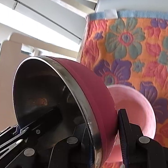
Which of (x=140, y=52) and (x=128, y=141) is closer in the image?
(x=128, y=141)

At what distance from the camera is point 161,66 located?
24.9 cm

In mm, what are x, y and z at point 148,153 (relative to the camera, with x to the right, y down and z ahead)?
(33, 38, 63)

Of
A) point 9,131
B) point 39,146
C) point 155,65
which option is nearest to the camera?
point 39,146

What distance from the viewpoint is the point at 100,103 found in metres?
0.094

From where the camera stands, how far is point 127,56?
29.3cm

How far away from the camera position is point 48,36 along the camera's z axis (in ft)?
3.697

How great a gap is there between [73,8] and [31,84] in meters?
0.348

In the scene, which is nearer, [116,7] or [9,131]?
[9,131]

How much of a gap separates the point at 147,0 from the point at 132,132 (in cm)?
33.5

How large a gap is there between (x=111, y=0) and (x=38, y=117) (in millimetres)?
354

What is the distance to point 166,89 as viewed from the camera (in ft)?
0.789

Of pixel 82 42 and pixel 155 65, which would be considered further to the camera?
pixel 82 42

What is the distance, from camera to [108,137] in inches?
3.67

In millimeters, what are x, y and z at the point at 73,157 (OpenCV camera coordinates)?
(-7, 42, 74)

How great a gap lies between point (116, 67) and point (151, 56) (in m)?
0.080

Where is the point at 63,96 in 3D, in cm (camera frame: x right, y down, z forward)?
(-2.5, 1.4, 16.9)

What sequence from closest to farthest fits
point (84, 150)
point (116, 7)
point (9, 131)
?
point (84, 150)
point (9, 131)
point (116, 7)

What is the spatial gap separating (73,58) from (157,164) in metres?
0.435

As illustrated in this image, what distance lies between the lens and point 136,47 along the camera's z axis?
283 millimetres

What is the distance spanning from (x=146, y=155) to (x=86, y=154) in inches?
1.33

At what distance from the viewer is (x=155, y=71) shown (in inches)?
10.08

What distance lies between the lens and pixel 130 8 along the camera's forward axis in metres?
0.306
